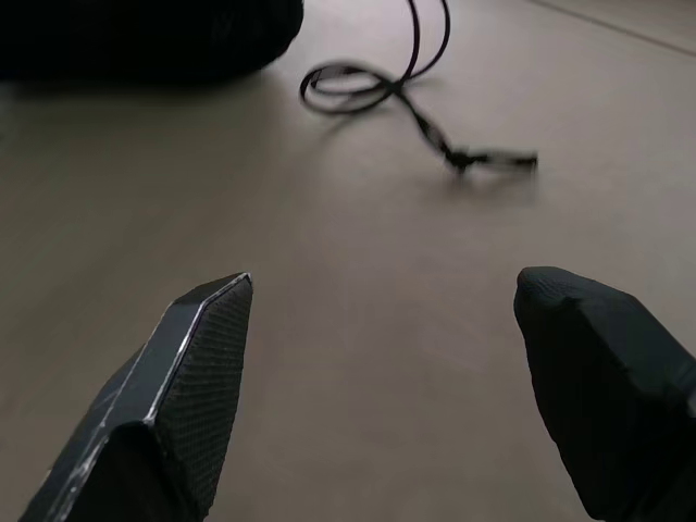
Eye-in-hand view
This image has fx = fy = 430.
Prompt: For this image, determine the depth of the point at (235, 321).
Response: 0.085 m

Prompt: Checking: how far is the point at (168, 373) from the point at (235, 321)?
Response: 0.024 m

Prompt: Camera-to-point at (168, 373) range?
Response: 0.061 m

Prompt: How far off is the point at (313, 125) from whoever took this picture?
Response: 0.173 m

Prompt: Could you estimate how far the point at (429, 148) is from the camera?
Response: 0.166 m

